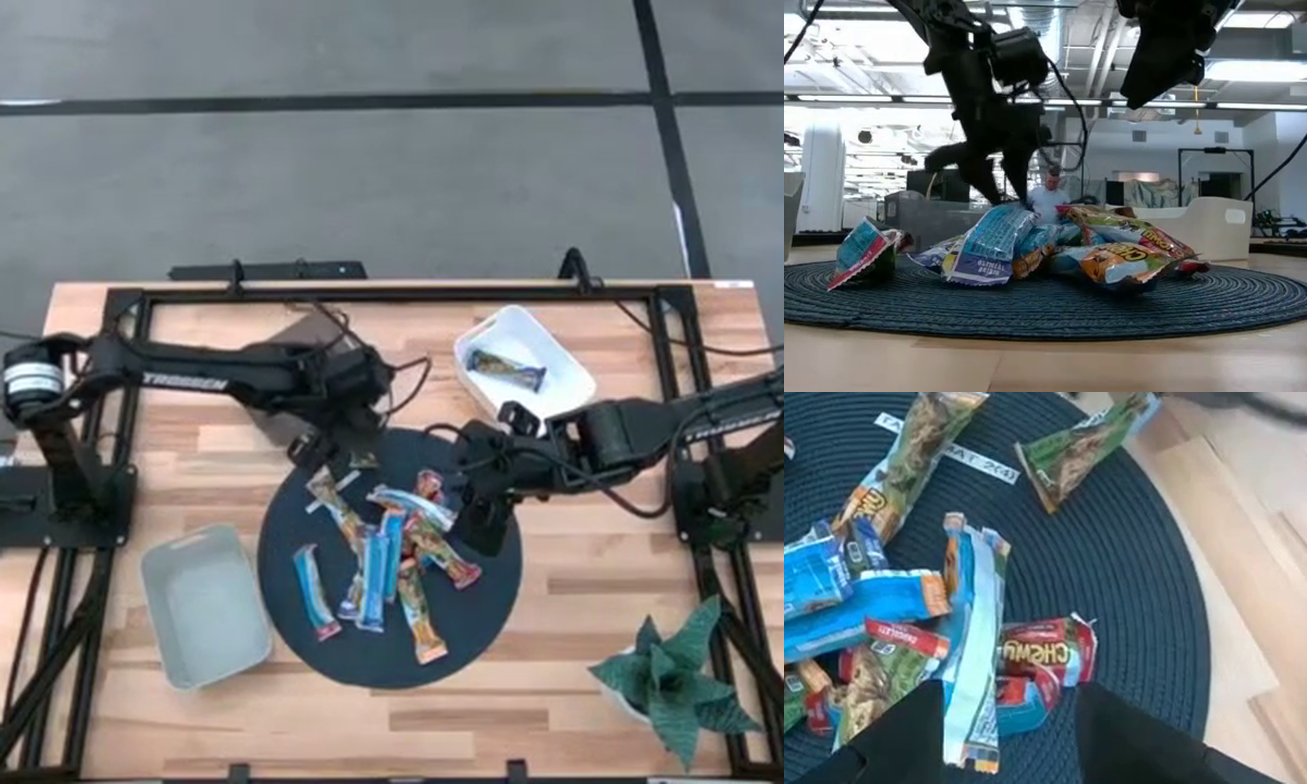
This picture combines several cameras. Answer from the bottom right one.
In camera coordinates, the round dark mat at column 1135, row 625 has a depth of 293 millimetres.
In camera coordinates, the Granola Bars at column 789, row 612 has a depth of 235 millimetres.
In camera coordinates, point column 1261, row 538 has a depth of 320 millimetres.
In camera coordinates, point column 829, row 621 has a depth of 242 millimetres.
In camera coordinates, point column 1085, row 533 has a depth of 308 millimetres.
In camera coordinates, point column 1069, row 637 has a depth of 267 millimetres.
